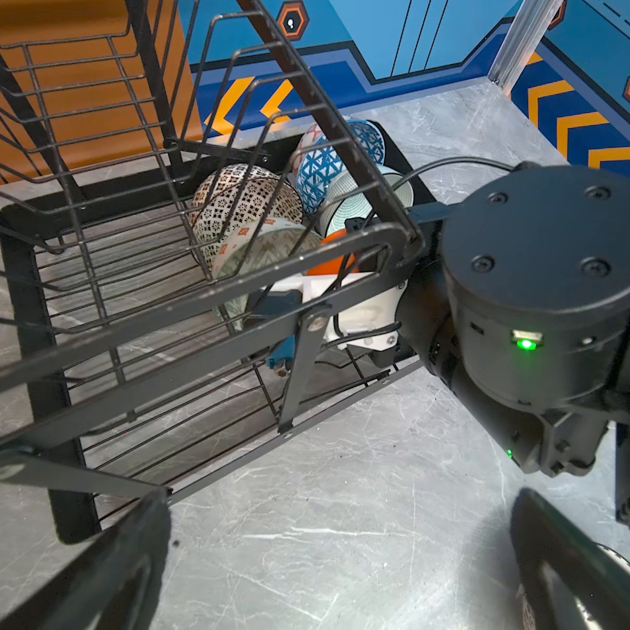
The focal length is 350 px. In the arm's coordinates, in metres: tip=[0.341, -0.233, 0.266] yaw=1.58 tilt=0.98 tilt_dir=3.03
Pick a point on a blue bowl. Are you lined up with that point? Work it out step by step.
Blue bowl: at (322, 165)
Spot straight below the gripper: (290, 516)
Offset right in the image ≈ 0.009 m
Offset up in the image ≈ 0.300 m
Image right, in the arm's axes = (cos(yaw), sin(yaw)) = (cos(1.58), sin(1.58)) = (-0.009, 1.000)
Image up, in the arm's axes = (-sin(yaw), cos(yaw)) = (-1.000, -0.009)
Move = offset right × image right + offset up × image up = 0.009 × (-0.009, 1.000) + 0.300 × (-1.000, -0.009) = (-0.300, 0.006) m
New position = tip + move = (0.341, -0.233) + (-0.300, 0.006) = (0.041, -0.227) m
Distance to move = √((-0.300)² + 0.006²) = 0.300 m
Lined up (within 0.02 m)? 0.300 ≥ 0.02, so no
